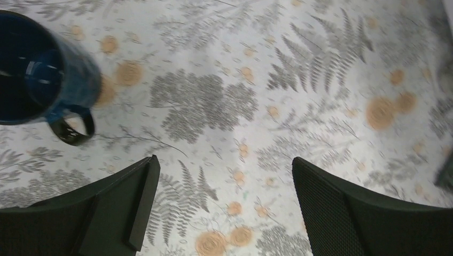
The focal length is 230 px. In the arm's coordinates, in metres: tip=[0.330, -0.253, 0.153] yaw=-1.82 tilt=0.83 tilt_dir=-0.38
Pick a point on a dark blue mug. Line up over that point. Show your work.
Dark blue mug: pixel (49, 70)
Where the gripper would land: (209, 139)
Gap right in the image ~ -0.179 m
Gap up in the image ~ 0.079 m
Image right, in the arm's axes = (cos(yaw), sin(yaw)) = (cos(-1.82), sin(-1.82)) = (-0.247, -0.969)
Image up, in the arm's axes = (-sin(yaw), cos(yaw)) = (0.969, -0.247)
Move = gap right * image right + gap up * image up = -0.179 * (-0.247, -0.969) + 0.079 * (0.969, -0.247) = (0.121, 0.154) m
Target = tip + move = (0.330, -0.253) + (0.121, 0.154) = (0.451, -0.099) m
Distance to move = sqrt(0.121**2 + 0.154**2) = 0.196 m
Lined up before moving (within 0.02 m)? 0.196 >= 0.02, so no
